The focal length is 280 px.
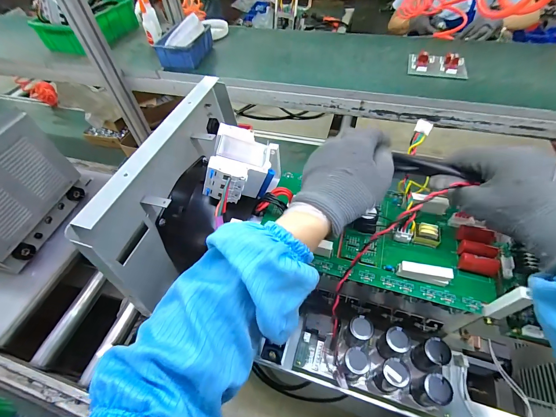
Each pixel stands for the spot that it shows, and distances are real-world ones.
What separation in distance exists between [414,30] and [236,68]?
1050mm

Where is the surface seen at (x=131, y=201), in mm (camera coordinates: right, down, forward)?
(-160, -7, 302)

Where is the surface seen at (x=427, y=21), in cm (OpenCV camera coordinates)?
(62.8, -78.6, 115.7)

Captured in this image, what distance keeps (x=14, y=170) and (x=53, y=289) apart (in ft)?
1.140

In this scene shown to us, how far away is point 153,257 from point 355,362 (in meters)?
0.284

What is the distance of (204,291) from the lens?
0.224 metres

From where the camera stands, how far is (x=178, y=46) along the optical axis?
2.086 feet

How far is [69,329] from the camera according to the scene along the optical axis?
72.7cm

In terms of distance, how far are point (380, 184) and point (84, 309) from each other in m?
0.856

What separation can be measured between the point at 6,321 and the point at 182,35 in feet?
2.744

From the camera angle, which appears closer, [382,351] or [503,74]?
[382,351]

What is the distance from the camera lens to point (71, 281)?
82.7 centimetres

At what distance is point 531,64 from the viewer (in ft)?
1.893

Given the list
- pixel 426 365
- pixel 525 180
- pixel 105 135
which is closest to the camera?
pixel 525 180

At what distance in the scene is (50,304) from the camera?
0.789 meters

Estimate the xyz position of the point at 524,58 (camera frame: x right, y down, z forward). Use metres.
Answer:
(0.542, -0.331, 0.606)

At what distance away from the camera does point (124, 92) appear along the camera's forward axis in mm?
715

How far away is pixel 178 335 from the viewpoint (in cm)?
21.7

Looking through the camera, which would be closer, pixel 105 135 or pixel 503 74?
pixel 503 74

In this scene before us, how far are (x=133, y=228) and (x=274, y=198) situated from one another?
6.59 inches

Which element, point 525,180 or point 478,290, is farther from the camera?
point 478,290

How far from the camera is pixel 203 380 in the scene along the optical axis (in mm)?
200

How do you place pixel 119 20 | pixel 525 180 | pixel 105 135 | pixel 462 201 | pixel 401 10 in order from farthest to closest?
pixel 401 10 → pixel 105 135 → pixel 119 20 → pixel 462 201 → pixel 525 180
